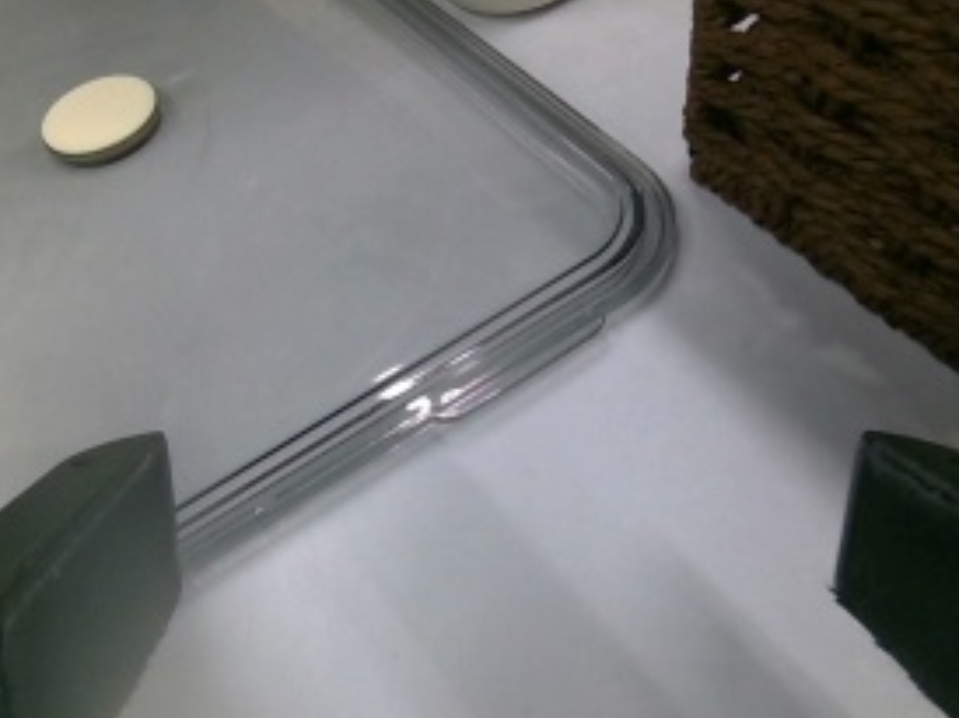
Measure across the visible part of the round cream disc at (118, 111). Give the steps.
Physical span ≈ 3.4 cm
Edge pixels: (50, 146), (156, 93)
Span in the image = √((156 − 50)² + (146 − 93)²) = 119 px
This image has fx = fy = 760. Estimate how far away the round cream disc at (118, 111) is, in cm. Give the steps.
Distance = focal length × physical span ÷ span in the image = 760 × 3.4 ÷ 119 = 21.7 cm
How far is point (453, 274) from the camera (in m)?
0.176
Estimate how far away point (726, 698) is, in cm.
12.1
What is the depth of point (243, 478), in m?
0.155
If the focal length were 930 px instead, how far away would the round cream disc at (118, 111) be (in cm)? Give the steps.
Distance = focal length × physical span ÷ span in the image = 930 × 3.4 ÷ 119 = 26.6 cm
